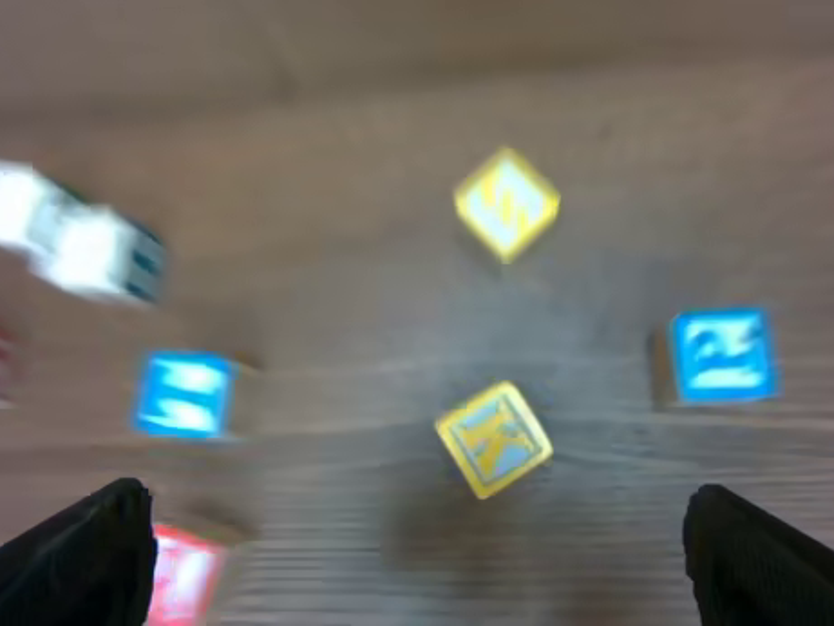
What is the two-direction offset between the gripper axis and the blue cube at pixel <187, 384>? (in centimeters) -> Left 9.1 centimeters, down 4.8 centimeters.
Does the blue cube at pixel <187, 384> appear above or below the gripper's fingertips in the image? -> Above.
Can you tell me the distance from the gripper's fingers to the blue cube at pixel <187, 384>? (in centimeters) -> About 15.2 centimeters.
